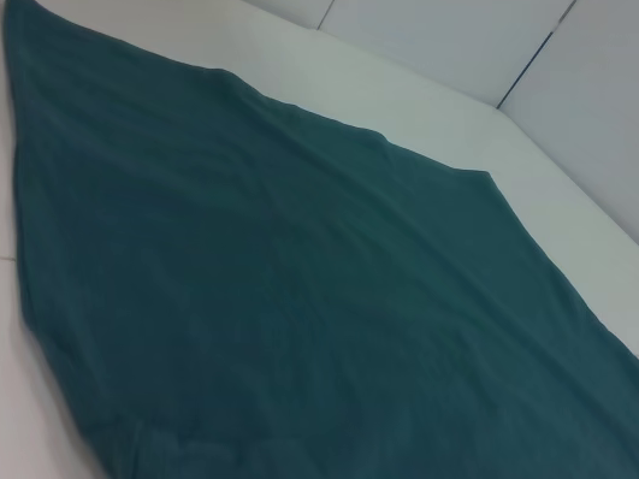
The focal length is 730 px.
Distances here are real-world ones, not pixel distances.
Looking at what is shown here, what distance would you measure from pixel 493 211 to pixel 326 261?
31.8 cm

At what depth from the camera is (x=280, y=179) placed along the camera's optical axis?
56.3cm

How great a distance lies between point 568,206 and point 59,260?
2.489ft

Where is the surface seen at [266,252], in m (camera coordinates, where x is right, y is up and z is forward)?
(-0.034, -0.008, 0.468)

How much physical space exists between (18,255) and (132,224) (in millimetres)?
75

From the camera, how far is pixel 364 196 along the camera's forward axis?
0.622m

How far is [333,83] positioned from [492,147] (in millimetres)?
273

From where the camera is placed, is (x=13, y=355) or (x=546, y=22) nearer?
(x=13, y=355)

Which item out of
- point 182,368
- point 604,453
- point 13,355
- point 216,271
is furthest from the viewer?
point 604,453

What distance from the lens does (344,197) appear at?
1.964 ft

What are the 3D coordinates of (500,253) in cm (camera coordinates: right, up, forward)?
(16.8, -1.3, 68.2)

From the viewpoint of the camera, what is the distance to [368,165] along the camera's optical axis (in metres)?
0.683

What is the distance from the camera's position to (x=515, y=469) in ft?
1.378

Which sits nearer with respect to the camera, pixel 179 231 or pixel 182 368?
pixel 182 368

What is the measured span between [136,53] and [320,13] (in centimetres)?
43.8

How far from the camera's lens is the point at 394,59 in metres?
1.082

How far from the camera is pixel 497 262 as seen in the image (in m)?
0.659

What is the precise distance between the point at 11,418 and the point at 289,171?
34.0cm

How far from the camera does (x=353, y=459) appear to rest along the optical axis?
35.4cm

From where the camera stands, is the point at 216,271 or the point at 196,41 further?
the point at 196,41

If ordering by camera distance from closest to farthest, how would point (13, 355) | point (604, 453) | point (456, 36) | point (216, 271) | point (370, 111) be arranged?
point (13, 355) → point (216, 271) → point (604, 453) → point (370, 111) → point (456, 36)

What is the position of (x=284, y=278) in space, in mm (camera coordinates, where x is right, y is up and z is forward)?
(-22, -24, 455)

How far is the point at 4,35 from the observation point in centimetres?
51.8
